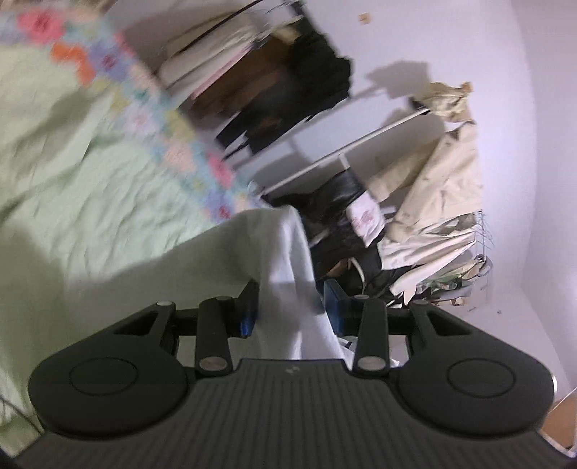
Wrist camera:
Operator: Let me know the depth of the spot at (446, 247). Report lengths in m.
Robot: Approximately 1.470 meters.
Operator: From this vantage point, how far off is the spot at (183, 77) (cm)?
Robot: Approximately 91.5 centimeters.
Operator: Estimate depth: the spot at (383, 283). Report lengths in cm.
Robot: Approximately 153.4 centimeters.
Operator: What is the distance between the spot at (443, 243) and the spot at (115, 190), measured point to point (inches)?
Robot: Approximately 64.4 inches.
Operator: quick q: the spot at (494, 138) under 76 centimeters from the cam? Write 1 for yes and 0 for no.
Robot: 0
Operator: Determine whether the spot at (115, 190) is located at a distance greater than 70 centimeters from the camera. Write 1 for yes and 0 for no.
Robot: 0
